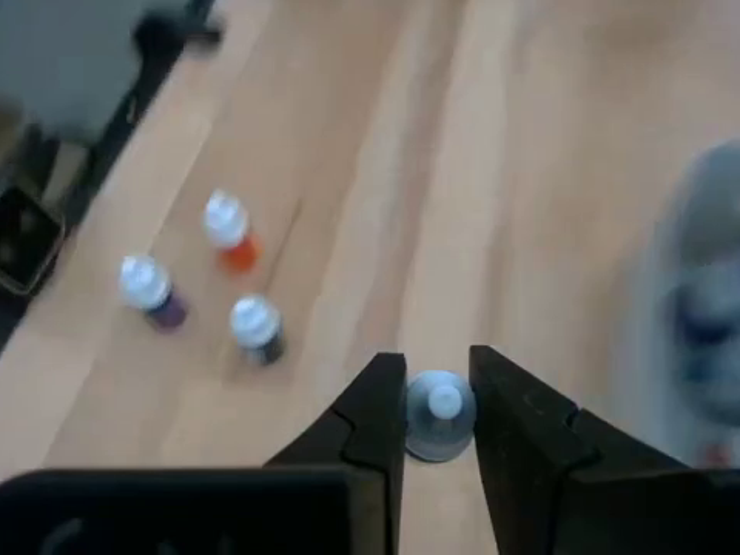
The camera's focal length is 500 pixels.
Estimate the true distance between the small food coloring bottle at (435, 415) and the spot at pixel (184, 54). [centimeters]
Somewhere around 34.2 centimeters.
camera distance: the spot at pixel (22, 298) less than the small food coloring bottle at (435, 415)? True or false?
false
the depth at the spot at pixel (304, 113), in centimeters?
Around 32.5 centimeters.
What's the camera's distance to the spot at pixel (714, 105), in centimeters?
Its depth is about 33.9 centimeters.
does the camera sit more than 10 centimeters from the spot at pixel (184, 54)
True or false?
true
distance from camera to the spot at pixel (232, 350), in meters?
Depth: 0.247 meters.
